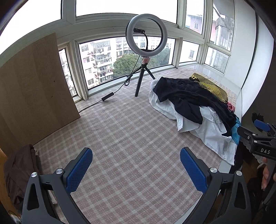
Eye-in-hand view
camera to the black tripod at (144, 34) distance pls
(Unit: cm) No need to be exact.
45
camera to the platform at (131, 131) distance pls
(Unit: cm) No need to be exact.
41
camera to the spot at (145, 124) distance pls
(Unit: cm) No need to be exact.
44
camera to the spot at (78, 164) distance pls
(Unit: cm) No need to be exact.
8
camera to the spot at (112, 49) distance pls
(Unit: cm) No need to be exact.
53
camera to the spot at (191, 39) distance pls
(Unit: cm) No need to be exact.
80
